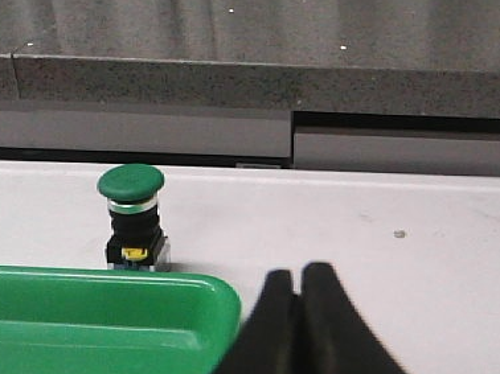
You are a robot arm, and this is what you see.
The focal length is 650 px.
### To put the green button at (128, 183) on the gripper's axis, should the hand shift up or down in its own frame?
down

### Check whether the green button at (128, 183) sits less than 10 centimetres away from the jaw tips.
no

